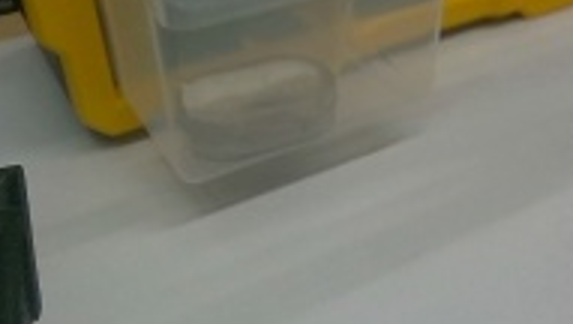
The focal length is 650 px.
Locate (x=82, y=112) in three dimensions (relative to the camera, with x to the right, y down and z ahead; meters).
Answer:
(-0.089, -0.021, 0.286)

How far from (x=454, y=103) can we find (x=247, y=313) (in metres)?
0.161

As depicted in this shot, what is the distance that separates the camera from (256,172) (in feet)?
0.934

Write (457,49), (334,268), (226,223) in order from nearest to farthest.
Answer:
(334,268)
(226,223)
(457,49)

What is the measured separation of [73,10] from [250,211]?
0.106 m

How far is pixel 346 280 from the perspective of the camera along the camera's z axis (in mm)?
231

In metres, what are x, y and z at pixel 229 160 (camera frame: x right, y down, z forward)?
(-0.022, 0.000, 0.249)

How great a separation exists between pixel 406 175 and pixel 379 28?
0.066 metres

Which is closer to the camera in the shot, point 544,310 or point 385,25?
point 544,310

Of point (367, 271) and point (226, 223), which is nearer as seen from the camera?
point (367, 271)

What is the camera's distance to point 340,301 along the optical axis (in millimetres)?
223

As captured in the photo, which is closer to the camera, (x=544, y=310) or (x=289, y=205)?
(x=544, y=310)

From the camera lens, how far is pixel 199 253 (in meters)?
0.246

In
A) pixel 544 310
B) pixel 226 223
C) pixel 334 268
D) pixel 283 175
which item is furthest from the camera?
pixel 283 175

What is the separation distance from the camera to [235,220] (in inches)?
10.23

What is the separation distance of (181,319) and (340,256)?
0.202 ft

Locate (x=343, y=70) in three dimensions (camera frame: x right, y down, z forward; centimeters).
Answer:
(2.2, -3.5, 25.0)

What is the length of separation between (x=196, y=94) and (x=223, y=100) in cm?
1.1

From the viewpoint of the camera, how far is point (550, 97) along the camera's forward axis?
32.2 cm

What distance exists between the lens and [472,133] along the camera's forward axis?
30.0 centimetres

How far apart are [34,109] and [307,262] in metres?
0.182

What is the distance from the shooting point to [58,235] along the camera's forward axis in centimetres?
25.8

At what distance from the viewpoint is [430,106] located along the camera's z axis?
1.053 ft
